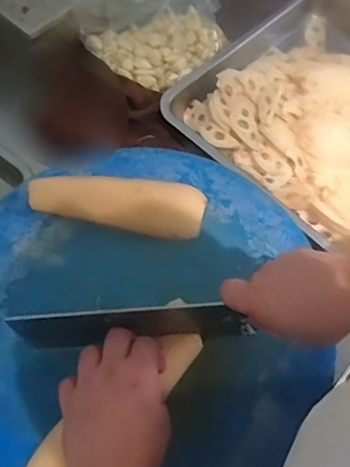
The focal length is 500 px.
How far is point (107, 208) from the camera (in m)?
0.556
